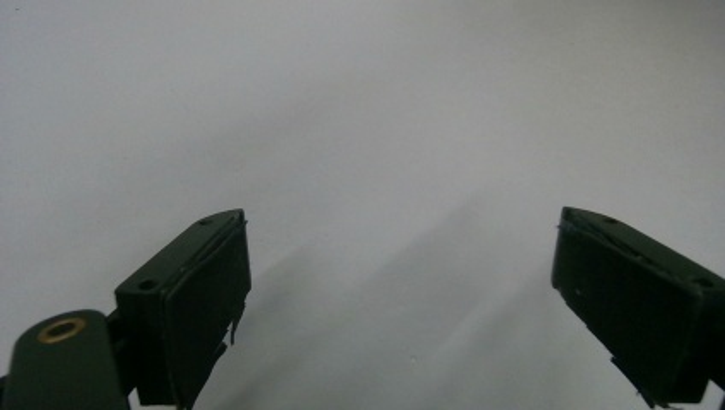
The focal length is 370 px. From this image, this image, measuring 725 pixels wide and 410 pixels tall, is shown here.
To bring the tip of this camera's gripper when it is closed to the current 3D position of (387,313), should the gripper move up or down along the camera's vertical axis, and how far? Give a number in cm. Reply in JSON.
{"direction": "down", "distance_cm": 2.7}

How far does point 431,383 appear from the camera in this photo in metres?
0.108

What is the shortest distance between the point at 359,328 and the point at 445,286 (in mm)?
31

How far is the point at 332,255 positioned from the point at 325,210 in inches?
0.66

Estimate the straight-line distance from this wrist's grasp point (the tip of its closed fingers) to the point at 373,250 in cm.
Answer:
1.6

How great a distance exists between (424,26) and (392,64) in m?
0.032

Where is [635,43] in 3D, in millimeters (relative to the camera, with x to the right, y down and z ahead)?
(137, -82, 186)

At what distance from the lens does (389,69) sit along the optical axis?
166 millimetres

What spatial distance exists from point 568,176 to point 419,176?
5.9 cm

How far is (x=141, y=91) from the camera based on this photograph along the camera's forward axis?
0.497ft

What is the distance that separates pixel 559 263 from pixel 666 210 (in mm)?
86

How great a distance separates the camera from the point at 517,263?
0.127 meters

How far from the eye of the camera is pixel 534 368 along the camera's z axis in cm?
11.2

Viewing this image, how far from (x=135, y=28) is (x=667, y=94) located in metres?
0.246

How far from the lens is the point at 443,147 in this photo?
14.8cm

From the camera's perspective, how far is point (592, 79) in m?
0.172

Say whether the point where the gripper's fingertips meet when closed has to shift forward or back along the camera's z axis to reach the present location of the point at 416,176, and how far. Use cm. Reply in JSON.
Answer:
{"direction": "forward", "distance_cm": 2.7}

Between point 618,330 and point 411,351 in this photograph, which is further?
point 411,351

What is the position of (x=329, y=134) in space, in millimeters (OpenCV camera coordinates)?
(-13, -28, 147)

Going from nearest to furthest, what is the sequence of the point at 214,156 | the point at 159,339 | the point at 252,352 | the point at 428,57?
the point at 159,339 → the point at 252,352 → the point at 214,156 → the point at 428,57

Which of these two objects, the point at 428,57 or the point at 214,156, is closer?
the point at 214,156

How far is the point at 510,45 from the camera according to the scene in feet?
0.586

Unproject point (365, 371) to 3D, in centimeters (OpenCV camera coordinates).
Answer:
(0.1, 4.9, 10.8)

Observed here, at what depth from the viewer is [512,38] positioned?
7.14 inches

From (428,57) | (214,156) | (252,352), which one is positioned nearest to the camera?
(252,352)

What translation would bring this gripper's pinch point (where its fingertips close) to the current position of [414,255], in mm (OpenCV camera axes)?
(8, 10, 12)

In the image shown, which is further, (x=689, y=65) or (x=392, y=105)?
(x=689, y=65)
